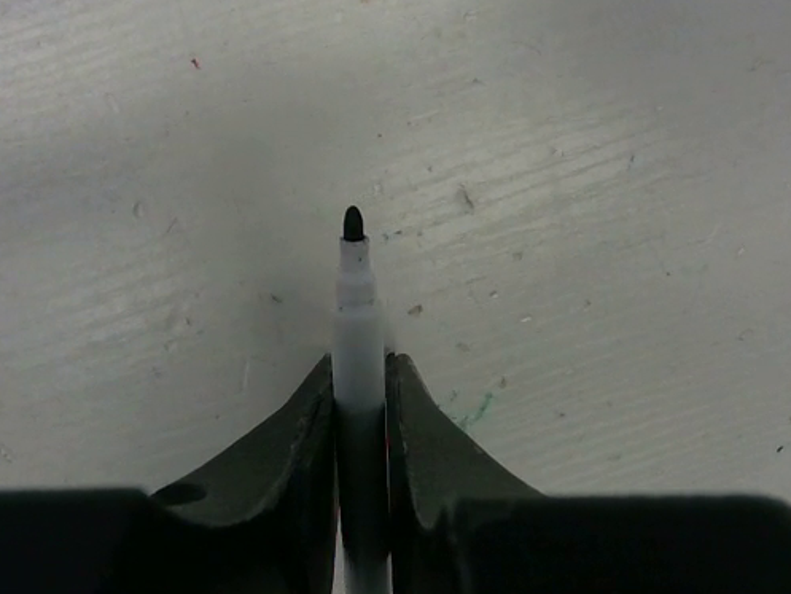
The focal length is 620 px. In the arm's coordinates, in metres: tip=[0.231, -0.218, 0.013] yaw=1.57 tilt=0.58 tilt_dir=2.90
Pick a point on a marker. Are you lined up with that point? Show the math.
Marker: pixel (358, 338)
Where the gripper would land: (372, 355)
Offset right in the picture ≈ -0.006 m
Offset up in the picture ≈ 0.020 m
Picture right, in the arm's axes = (cos(yaw), sin(yaw)) = (cos(1.57), sin(1.57)) = (0.001, 1.000)
Picture up, in the arm's axes = (-sin(yaw), cos(yaw)) = (-1.000, 0.001)
Move = offset right × picture right + offset up × picture up = -0.006 × (0.001, 1.000) + 0.020 × (-1.000, 0.001) = (-0.020, -0.006) m
Goal = tip + move = (0.231, -0.218) + (-0.020, -0.006) = (0.211, -0.224) m
Distance to move = √((-0.020)² + (-0.006)²) = 0.021 m
Lined up (within 0.02 m)? 0.021 ≥ 0.02, so no
